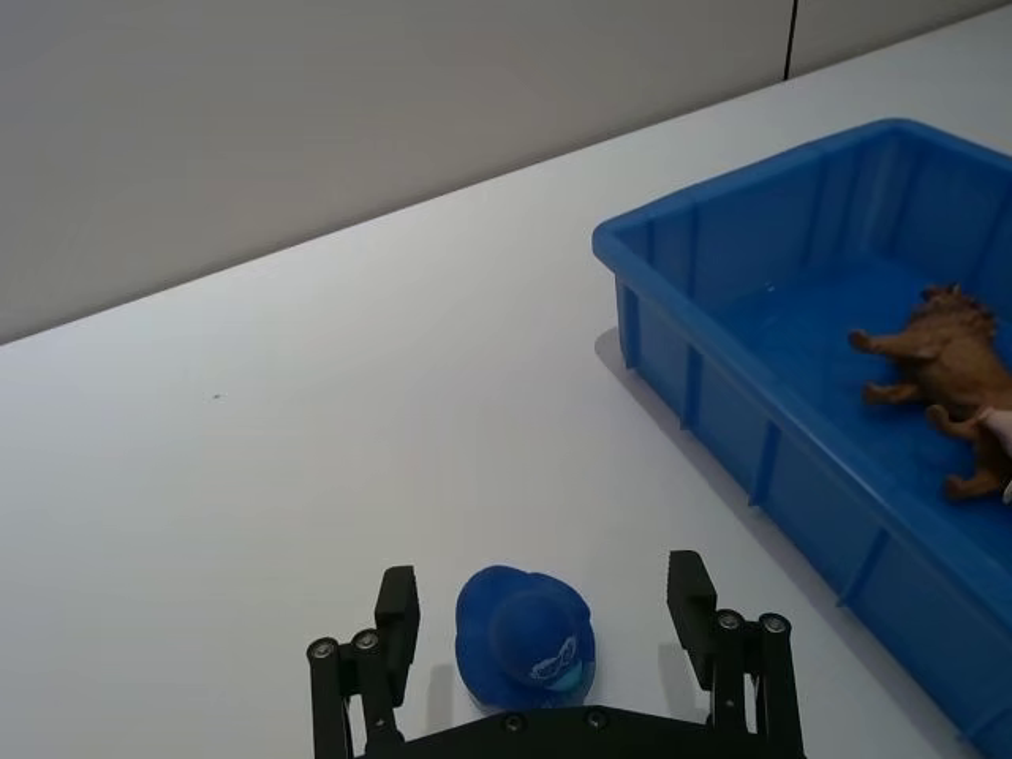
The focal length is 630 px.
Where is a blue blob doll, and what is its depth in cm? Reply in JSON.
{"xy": [525, 638], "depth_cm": 17.4}
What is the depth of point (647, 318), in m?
0.264
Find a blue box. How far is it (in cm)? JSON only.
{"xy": [696, 255], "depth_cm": 29.3}
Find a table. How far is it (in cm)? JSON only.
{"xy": [239, 476], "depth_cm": 28.8}
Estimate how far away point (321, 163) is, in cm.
41.9
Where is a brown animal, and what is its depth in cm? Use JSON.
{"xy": [947, 353], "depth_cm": 24.2}
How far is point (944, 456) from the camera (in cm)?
24.3
